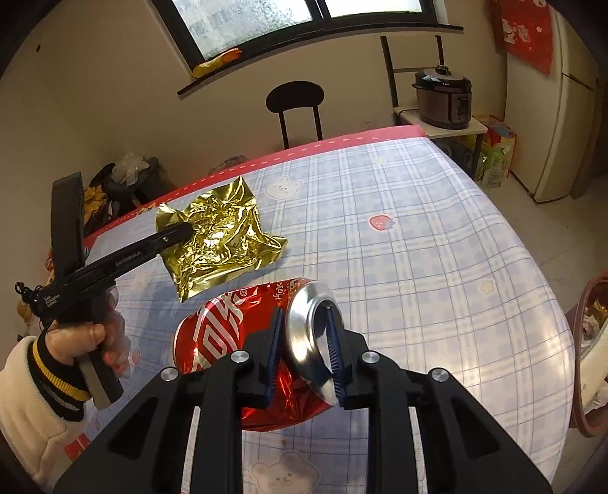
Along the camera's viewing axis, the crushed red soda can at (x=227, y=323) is 13.0 centimetres out.
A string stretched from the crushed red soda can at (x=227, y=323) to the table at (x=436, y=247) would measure 22.1 centimetres.
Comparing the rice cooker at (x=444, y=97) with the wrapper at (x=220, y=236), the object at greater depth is the rice cooker.
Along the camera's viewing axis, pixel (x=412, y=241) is 24.4 centimetres out.
